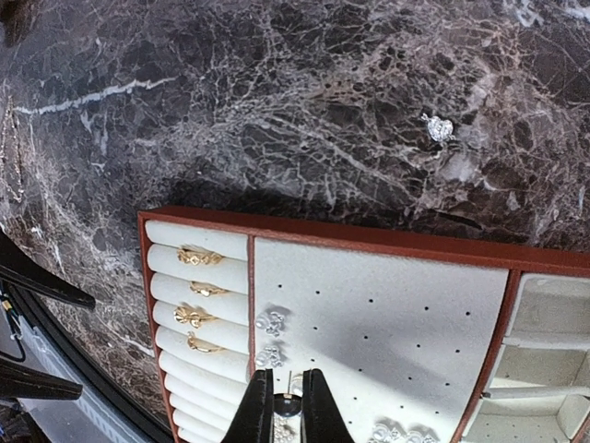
How far away does the point at (295, 219) sit from the point where this was shot? Answer in cm. Round it.
Estimated at 13 cm.
What distance separates the point at (539, 389) from the point at (138, 178)? Answer in cm. Round it.
I get 21 cm.
Let me know the depth of the point at (355, 118). Answer in cm. Round it.
The point at (355, 118) sits about 11 cm away.
I'd like the distance from the camera to the point at (233, 425). Answer in cm. Round it.
The point at (233, 425) sits about 6 cm away.
how far away is the point at (529, 187) from the camera in this shot
Answer in cm. Round it.
Estimated at 9 cm.
Judging from the image, how far is the point at (295, 219) from the point at (355, 118)? Answer in cm. Round it.
About 5 cm apart.
